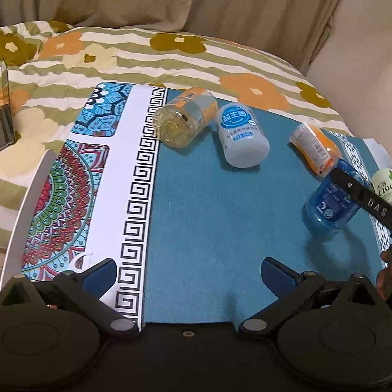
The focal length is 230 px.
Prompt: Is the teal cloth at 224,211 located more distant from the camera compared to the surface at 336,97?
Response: No

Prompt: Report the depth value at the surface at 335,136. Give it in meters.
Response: 0.443 m

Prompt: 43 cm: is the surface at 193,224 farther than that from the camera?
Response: No

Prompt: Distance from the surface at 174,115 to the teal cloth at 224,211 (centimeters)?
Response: 12.9 cm

